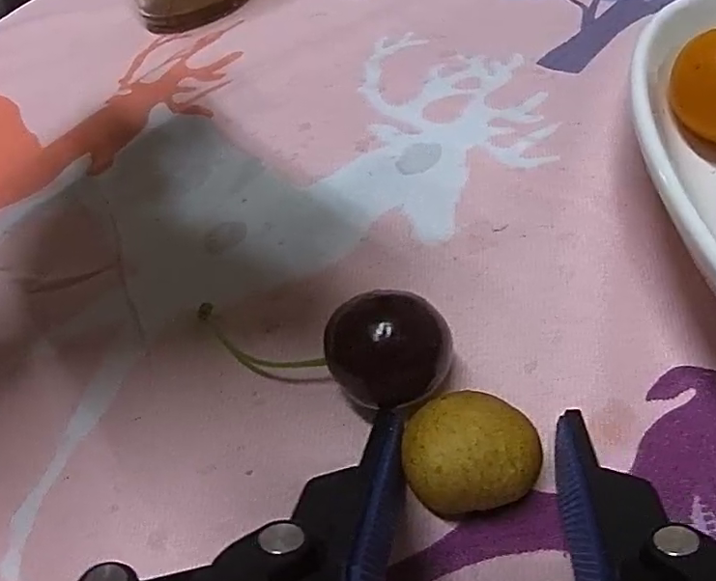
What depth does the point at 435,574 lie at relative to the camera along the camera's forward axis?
0.370 feet

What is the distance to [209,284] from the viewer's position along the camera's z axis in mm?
168

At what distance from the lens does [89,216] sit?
0.196 metres

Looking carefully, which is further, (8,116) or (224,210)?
(8,116)

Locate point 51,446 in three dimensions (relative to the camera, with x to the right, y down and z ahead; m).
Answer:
(-0.085, 0.041, 0.143)

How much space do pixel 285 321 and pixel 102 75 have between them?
0.194 m

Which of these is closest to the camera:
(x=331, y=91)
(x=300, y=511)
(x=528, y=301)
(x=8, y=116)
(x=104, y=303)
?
(x=300, y=511)

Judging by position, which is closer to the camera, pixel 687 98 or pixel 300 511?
pixel 300 511

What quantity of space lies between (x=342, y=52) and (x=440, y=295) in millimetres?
134

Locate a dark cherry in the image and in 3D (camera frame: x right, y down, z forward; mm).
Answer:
(388, 348), at (6, 12, 122)

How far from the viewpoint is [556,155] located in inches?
7.09

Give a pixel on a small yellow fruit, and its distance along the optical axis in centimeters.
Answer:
(473, 449), 10.9 centimeters

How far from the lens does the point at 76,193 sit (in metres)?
0.204

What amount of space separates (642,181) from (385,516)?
0.129 metres

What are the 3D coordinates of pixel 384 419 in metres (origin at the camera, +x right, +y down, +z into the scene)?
(0.005, 0.027, 0.122)

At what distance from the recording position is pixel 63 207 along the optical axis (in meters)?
0.201

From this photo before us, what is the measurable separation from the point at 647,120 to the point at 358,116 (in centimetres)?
10.7

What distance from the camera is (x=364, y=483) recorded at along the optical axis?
99mm

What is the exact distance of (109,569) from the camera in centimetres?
7.7
